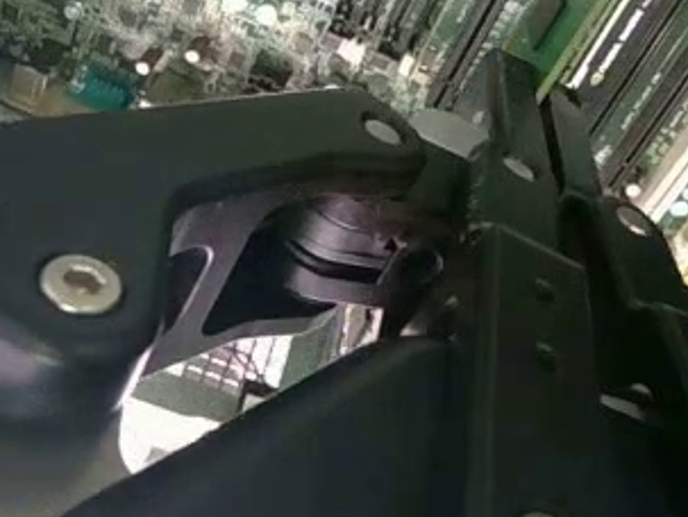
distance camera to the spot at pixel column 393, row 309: 11 centimeters
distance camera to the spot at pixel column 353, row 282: 11 centimeters
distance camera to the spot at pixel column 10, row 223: 8 centimeters
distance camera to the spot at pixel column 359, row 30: 34 centimeters
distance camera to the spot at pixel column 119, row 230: 8 centimeters
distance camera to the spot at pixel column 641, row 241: 12 centimeters
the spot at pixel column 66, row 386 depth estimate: 7 centimeters
